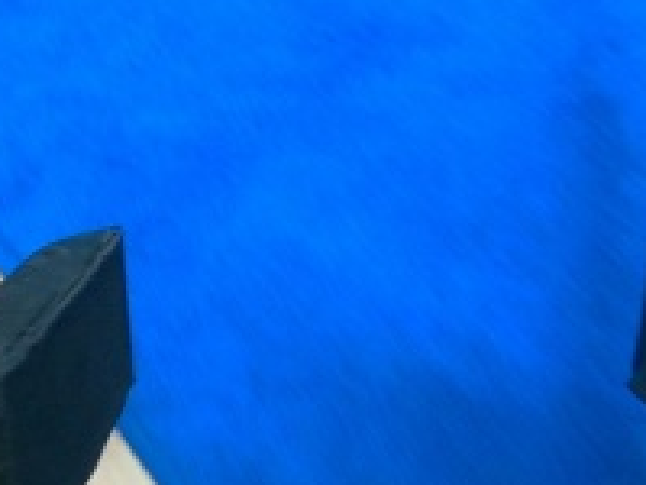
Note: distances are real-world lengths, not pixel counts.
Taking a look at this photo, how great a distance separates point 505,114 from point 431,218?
0.034 meters

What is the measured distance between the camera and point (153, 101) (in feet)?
0.578

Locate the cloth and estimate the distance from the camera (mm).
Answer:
[515, 98], 168 mm

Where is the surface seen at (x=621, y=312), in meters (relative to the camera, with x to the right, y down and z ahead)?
(0.060, 0.014, 0.141)

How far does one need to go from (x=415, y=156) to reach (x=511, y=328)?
0.150 ft

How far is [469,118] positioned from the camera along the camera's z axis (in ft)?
0.546

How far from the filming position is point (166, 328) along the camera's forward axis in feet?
0.481

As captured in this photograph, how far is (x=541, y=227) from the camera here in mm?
151

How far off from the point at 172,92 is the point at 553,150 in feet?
0.309

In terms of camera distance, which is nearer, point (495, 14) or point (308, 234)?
point (308, 234)

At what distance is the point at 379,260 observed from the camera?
0.150 metres

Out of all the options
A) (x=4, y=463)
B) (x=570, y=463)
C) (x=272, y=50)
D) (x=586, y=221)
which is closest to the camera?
(x=4, y=463)

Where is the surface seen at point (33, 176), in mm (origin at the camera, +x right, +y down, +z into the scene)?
(-70, -16, 169)

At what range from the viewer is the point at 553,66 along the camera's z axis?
17.2 cm

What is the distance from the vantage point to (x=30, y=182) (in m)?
0.168

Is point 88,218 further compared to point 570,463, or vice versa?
point 88,218

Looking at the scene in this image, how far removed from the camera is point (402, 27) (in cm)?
18.3

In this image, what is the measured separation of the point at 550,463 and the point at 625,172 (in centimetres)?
6.7
